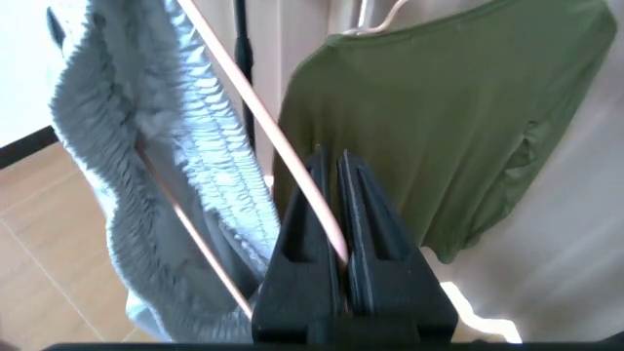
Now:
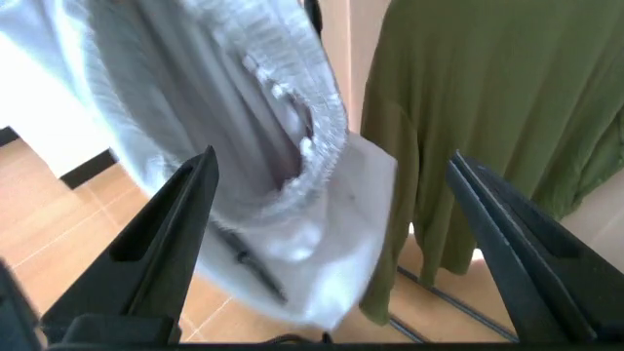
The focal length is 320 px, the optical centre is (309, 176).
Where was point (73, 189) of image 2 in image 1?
out of view
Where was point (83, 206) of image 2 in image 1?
out of view
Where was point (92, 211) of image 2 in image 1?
out of view
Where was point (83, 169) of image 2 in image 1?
out of view
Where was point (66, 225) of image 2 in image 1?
out of view
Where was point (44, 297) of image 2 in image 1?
out of view
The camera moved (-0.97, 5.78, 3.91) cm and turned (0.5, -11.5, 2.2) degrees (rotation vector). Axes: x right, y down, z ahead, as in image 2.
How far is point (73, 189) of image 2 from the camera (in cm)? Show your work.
Match in image 1: out of view, so can't triangulate
Estimated depth ≈ 154.7 cm
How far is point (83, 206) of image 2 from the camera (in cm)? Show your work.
Match in image 1: out of view, so can't triangulate
Estimated depth ≈ 146.6 cm
